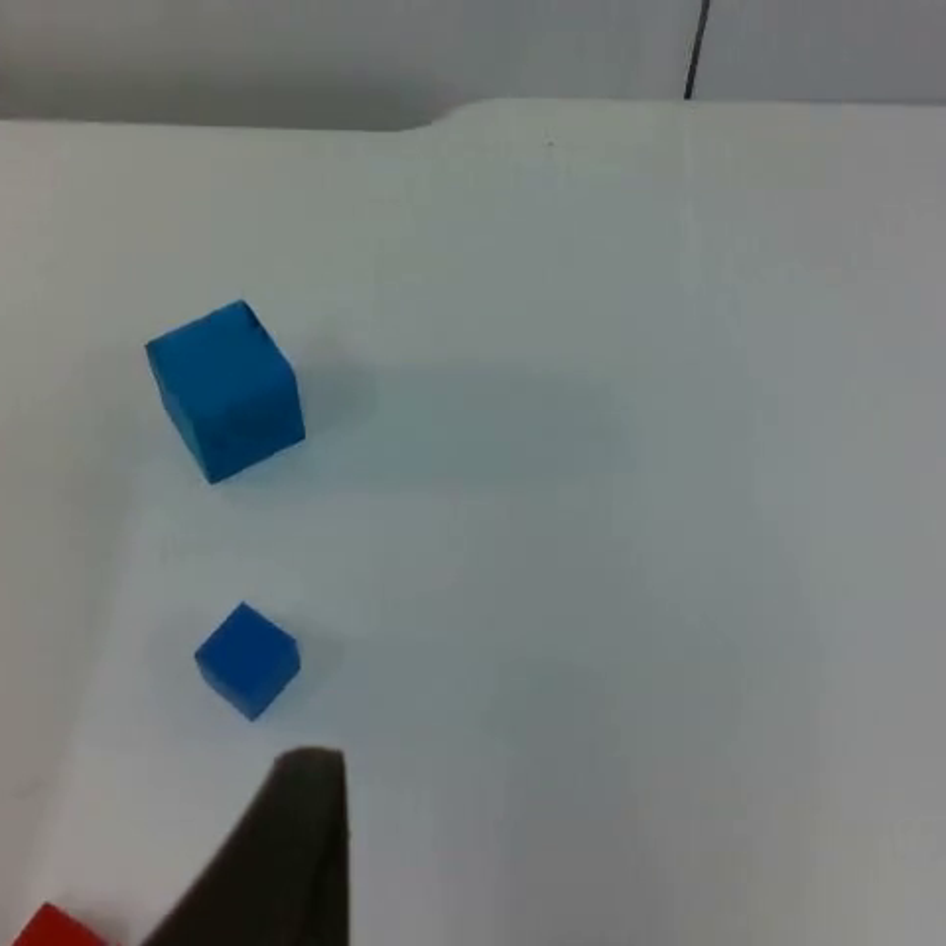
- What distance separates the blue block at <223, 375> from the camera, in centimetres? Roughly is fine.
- 50 cm
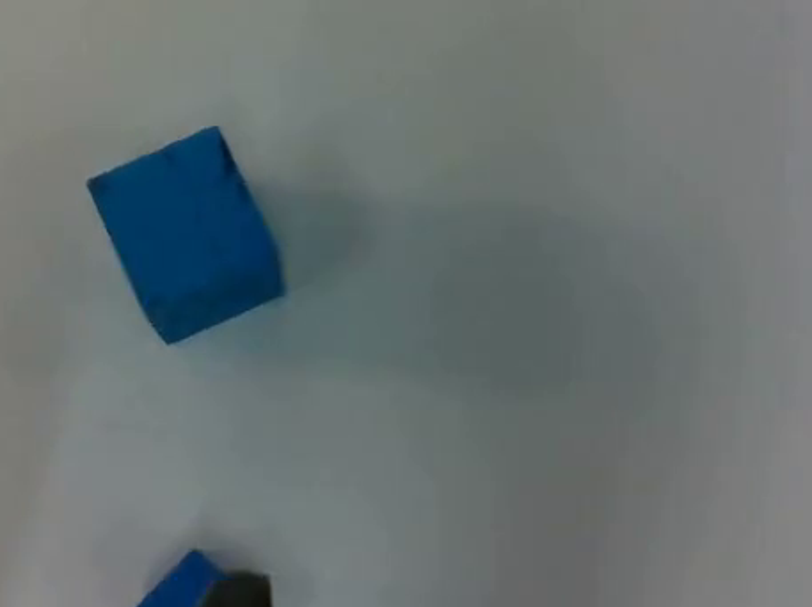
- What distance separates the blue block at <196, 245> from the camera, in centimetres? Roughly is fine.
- 35 cm
